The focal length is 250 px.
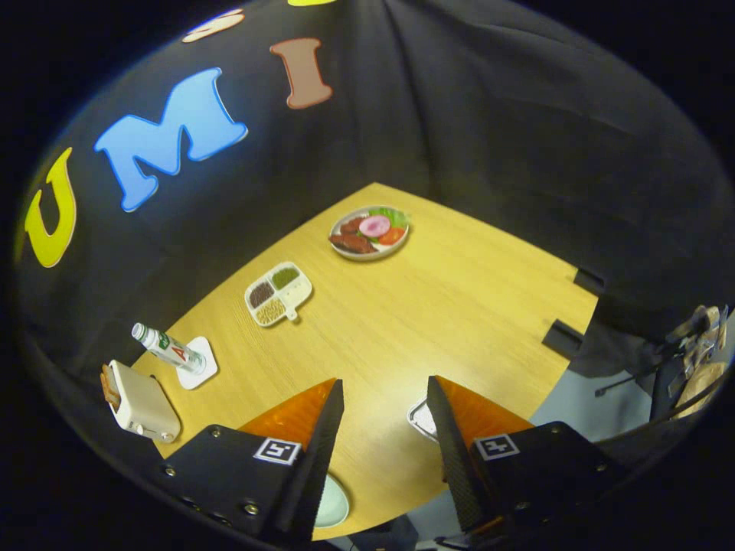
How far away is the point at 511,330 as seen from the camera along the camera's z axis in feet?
1.271

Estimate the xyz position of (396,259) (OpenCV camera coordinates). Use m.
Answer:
(0.069, -0.046, 0.601)

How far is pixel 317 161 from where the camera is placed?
28.28 inches

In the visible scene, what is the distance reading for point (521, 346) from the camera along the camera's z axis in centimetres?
35.9

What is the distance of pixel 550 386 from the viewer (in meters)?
0.287

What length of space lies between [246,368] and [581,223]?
1.013 metres

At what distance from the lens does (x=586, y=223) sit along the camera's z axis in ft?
1.791

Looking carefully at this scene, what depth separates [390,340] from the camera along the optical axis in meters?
0.435

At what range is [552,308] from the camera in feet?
1.294

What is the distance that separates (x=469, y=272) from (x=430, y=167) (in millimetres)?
604

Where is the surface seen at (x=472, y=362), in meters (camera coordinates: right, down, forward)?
(0.172, 0.164, 0.364)

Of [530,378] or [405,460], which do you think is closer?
[405,460]

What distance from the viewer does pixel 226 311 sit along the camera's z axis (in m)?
0.588

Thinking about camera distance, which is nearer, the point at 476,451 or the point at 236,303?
the point at 476,451

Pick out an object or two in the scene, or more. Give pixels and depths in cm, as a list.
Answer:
- white coaster [202,364]: 45.1 cm

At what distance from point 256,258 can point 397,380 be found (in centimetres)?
60.3

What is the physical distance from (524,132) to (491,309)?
0.607 m

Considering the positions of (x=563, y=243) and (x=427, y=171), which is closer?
(x=563, y=243)
